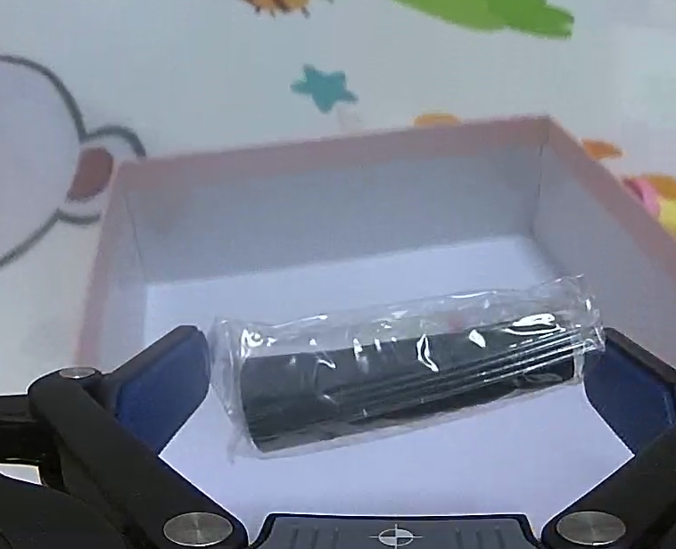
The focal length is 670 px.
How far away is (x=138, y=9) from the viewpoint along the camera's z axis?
0.433 m

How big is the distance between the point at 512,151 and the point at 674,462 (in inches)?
9.19

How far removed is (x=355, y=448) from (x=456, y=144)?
0.137 metres

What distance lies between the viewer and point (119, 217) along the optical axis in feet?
0.833

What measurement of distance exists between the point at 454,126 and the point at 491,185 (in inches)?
1.42

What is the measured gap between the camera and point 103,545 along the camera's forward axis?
6.1cm

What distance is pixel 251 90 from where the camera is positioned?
0.407 meters

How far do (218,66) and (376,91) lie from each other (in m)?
0.107

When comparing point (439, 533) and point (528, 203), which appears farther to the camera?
point (528, 203)

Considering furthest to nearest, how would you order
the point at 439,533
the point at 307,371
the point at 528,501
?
1. the point at 528,501
2. the point at 307,371
3. the point at 439,533

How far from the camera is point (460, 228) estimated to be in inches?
12.20

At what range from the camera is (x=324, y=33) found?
1.516ft

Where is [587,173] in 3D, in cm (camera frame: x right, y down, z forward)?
(10.1, -3.9, 25.6)

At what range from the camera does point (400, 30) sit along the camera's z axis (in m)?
0.488

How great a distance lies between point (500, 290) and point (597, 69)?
0.290 m

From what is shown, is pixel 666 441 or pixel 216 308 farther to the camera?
pixel 216 308

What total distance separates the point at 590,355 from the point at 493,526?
79 millimetres

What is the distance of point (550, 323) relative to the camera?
13.9 cm

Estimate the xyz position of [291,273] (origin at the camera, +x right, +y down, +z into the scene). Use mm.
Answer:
(-21, 0, 306)

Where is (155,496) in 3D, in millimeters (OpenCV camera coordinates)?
(-21, 26, 71)

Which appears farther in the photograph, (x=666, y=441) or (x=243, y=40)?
(x=243, y=40)

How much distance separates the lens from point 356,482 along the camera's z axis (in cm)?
21.8

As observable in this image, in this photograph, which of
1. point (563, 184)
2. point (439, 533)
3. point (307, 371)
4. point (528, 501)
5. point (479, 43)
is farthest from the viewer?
point (479, 43)
